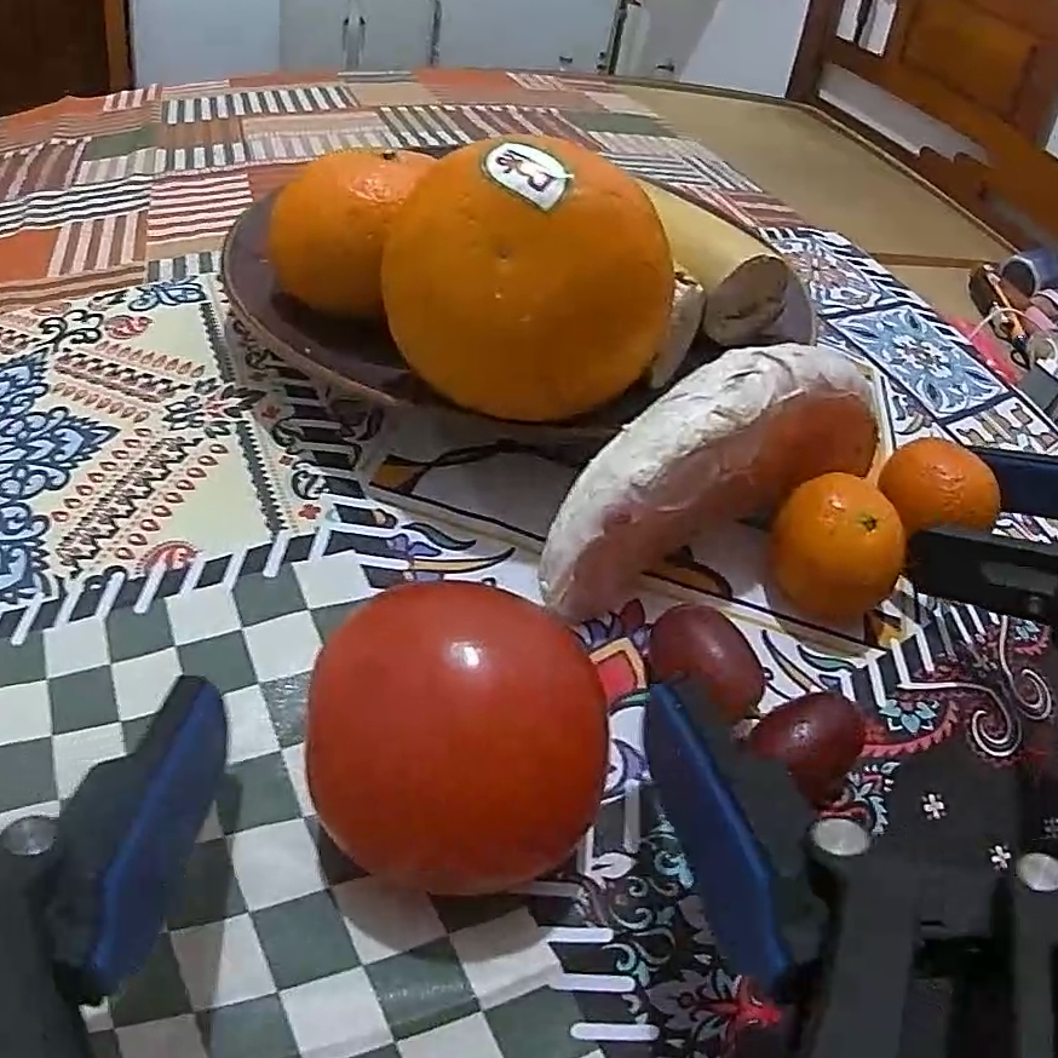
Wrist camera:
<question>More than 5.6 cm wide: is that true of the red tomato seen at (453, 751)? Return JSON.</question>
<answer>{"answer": false}</answer>
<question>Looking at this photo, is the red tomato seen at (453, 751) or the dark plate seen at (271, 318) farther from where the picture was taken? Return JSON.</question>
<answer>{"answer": "dark plate"}</answer>
